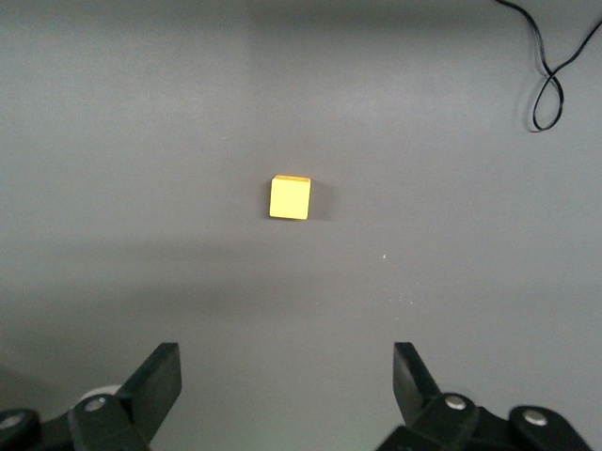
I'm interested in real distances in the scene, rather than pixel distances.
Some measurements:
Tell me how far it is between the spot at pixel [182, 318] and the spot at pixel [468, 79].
roughly 54.4 centimeters

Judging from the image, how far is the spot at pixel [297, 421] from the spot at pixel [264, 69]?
Roughly 55.5 centimeters in a straight line.

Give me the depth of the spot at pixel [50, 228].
Depth: 54.1 centimeters.

